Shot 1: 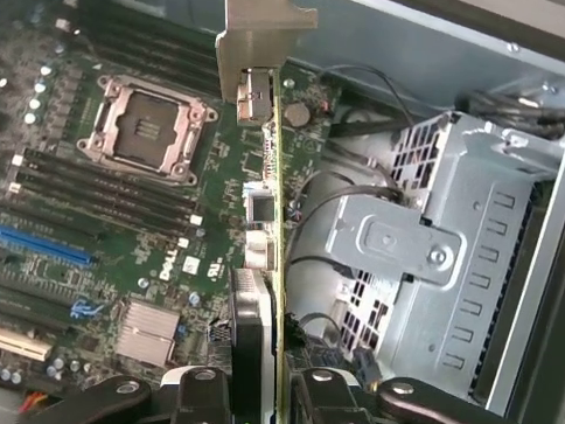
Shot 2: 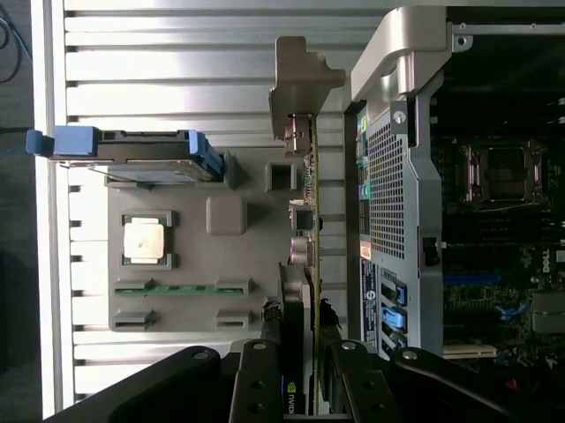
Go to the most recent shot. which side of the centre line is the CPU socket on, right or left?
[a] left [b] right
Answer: b
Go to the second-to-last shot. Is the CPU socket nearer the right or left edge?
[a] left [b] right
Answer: a
